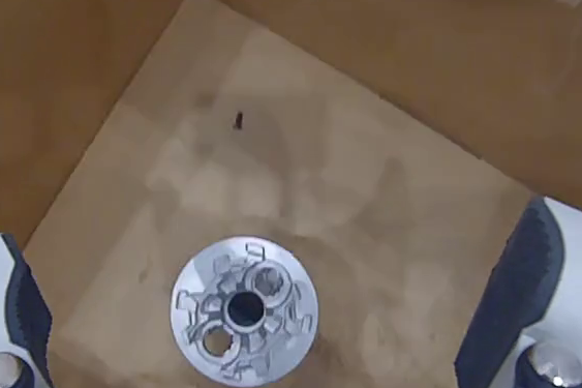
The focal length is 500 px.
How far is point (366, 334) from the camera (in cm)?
24.1
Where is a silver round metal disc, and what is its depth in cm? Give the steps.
Pixel: (244, 310)
Endpoints: (244, 237), (244, 387)
Span in pixels = 387 − 237 = 150 px
Actual span ≈ 6.8 cm
Depth = focal length × actual span / span in pixels = 500 × 6.8 / 150 = 22.7 cm
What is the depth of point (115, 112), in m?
0.26
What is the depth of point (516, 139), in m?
0.20
